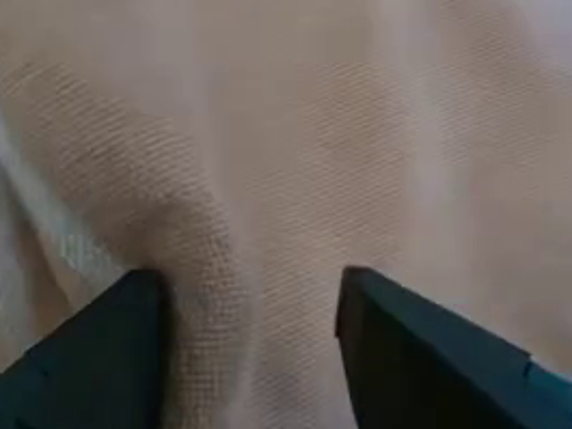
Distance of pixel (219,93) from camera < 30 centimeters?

yes

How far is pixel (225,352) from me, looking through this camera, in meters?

0.110 meters

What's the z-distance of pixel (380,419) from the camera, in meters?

0.091 meters

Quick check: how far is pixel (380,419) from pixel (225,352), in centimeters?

2.8 centimeters

